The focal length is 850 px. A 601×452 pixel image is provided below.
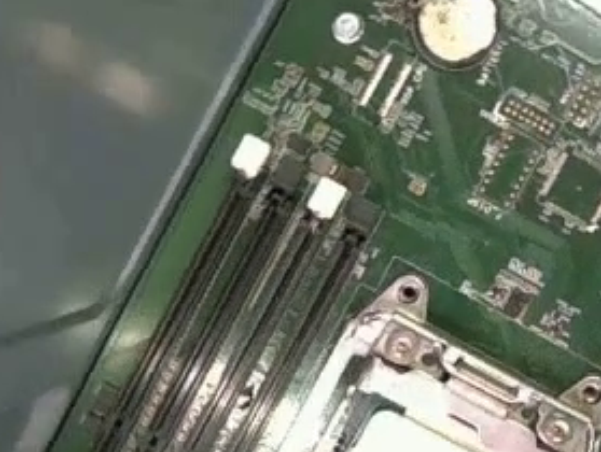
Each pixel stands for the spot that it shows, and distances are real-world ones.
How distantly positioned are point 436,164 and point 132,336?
92 millimetres

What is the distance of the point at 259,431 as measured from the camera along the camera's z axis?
22.9 cm

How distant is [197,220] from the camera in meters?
0.231

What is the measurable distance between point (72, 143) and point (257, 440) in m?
0.106

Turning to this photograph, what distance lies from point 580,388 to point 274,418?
0.271ft

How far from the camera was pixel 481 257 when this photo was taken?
0.223 m

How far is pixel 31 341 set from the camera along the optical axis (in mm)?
188

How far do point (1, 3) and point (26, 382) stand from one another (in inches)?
4.46

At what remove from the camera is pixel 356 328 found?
223 millimetres

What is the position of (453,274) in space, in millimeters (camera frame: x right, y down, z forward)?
(41, 13, 224)

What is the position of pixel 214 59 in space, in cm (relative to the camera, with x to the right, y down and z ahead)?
(-1.9, -3.8, 20.7)

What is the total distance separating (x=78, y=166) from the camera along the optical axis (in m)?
0.164

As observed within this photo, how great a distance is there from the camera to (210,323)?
22.8cm

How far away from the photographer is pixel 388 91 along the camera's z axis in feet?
0.736
